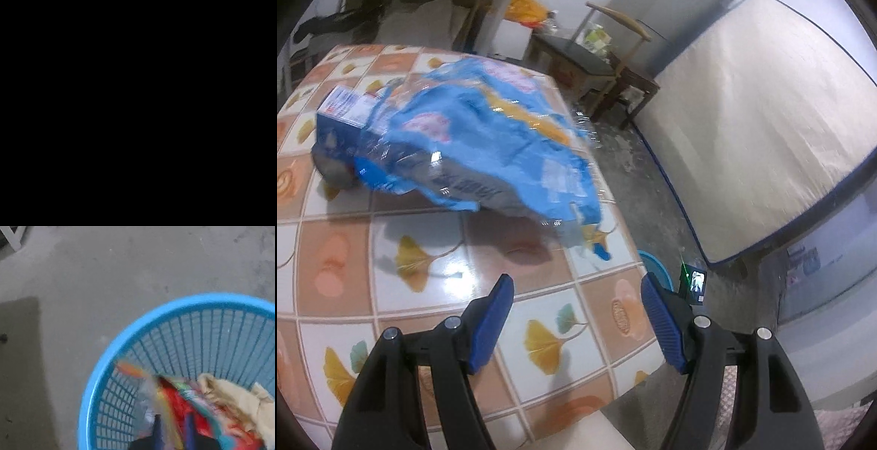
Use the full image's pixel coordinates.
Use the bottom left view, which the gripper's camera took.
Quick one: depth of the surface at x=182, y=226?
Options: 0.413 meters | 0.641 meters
0.641 meters
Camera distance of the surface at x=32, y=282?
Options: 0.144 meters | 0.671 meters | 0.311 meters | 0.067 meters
0.671 meters
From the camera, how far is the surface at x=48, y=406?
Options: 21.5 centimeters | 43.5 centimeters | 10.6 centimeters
43.5 centimeters
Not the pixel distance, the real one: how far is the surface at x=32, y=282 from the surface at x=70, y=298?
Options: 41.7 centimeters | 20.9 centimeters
20.9 centimeters
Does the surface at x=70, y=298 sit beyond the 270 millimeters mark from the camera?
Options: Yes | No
Yes
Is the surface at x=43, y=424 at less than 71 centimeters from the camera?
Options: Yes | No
Yes
